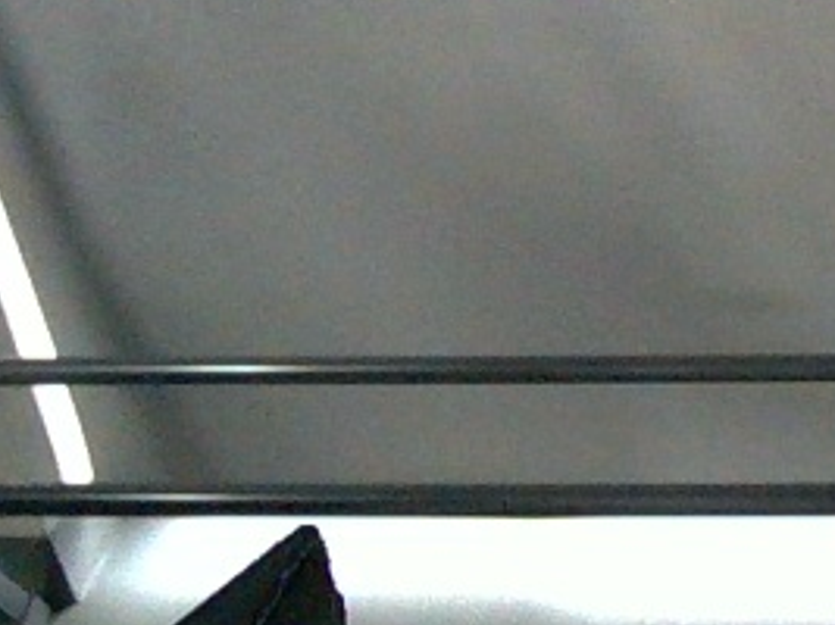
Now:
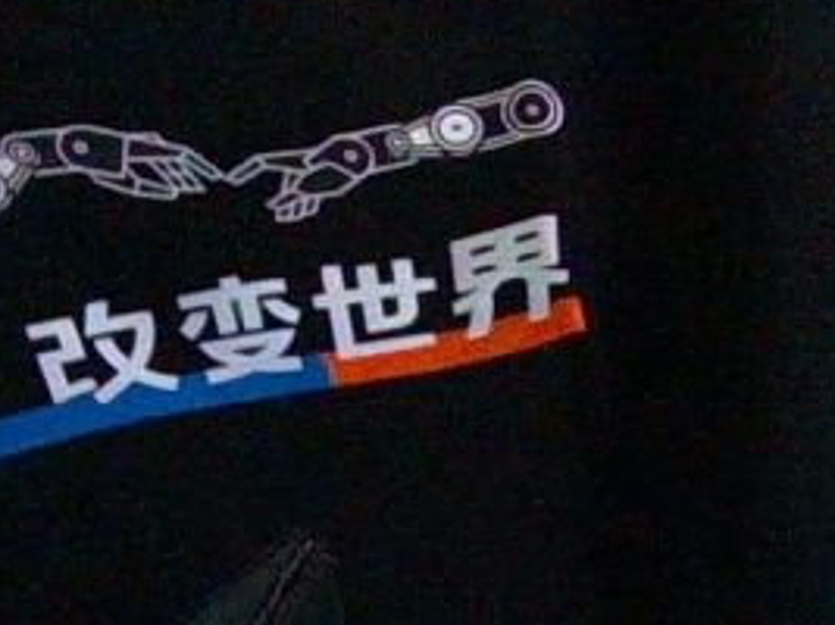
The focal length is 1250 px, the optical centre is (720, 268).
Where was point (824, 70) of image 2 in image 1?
moved
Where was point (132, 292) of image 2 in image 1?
moved
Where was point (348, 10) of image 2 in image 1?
moved
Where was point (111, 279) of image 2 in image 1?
moved
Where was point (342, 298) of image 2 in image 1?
moved
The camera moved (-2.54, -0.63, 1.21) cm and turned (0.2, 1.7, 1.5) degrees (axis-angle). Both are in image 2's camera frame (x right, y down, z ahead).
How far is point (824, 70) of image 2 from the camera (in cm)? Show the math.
Match in image 1: it moved, so can't triangulate
Estimated depth ≈ 32.5 cm
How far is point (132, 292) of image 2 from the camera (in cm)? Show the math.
Match in image 1: it moved, so can't triangulate
Estimated depth ≈ 33.8 cm
